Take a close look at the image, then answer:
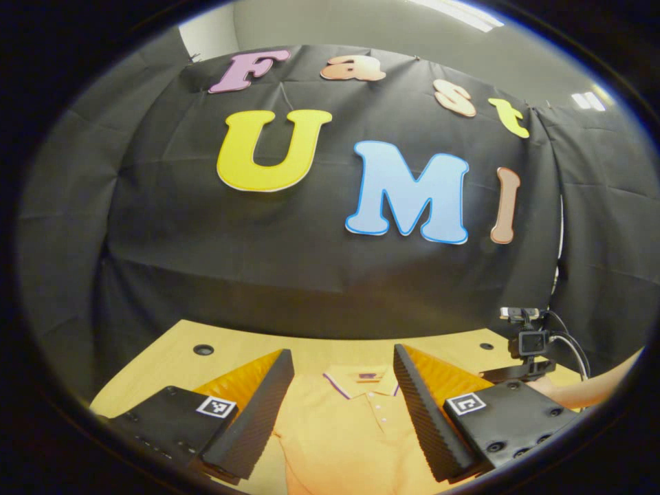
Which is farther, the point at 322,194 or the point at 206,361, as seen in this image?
the point at 322,194

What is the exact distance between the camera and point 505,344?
560mm

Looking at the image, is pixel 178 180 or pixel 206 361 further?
pixel 178 180

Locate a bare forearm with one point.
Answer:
(597, 390)

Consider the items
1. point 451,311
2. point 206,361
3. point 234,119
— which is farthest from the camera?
point 451,311

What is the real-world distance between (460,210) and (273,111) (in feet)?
2.562

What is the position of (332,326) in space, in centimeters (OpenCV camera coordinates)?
(0.6, 30.5, 70.8)

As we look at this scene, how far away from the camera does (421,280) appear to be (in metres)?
0.703

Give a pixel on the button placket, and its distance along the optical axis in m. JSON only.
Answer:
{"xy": [381, 414], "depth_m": 0.314}

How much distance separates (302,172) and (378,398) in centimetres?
73.6

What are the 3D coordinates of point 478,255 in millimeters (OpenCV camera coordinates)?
(573, 32, 713)

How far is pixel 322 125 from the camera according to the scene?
633 mm

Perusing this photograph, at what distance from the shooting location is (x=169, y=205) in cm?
63.0

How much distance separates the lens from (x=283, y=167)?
0.650 meters

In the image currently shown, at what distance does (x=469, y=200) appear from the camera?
0.677m

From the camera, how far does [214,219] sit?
0.648 m

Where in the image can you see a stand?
(531, 344)

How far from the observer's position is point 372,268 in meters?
0.686

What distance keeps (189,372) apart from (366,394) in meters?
0.431

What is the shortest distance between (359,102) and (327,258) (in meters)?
0.647
